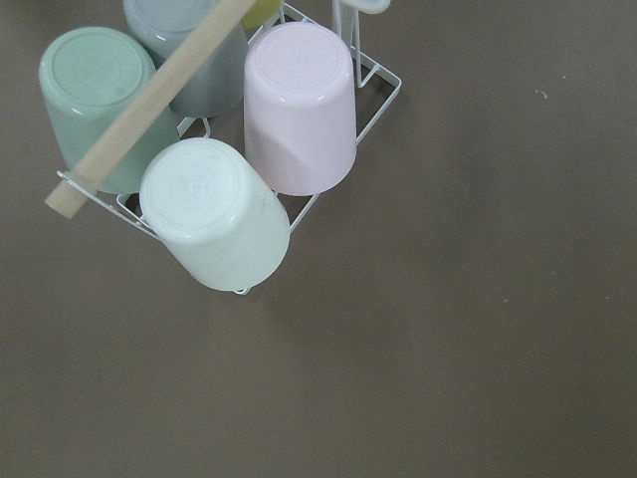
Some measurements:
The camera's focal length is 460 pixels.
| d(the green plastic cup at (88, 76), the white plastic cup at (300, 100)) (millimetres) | 107 |
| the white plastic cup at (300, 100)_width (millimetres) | 61 |
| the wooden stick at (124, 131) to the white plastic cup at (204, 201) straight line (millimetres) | 48 |
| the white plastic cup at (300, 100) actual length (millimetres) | 98 |
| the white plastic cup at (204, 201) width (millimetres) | 58 |
